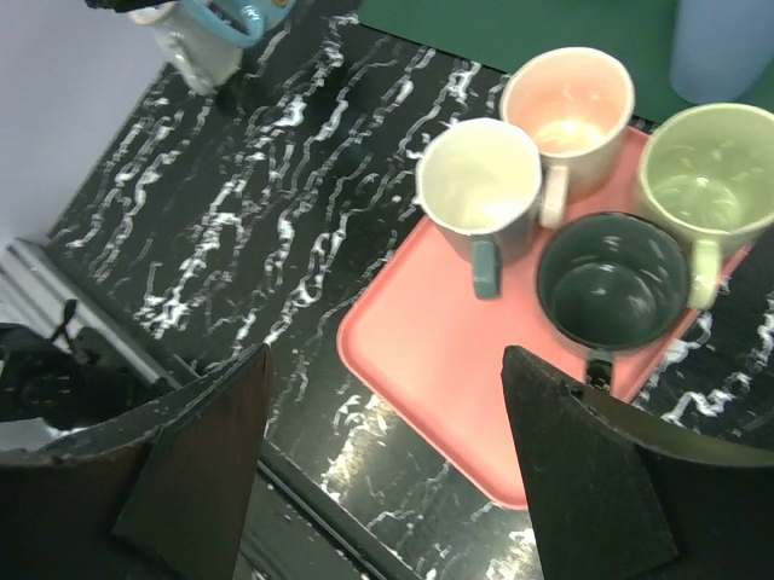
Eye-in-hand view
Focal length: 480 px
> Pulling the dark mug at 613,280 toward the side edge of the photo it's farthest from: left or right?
Left
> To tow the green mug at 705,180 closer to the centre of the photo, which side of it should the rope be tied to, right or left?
Left
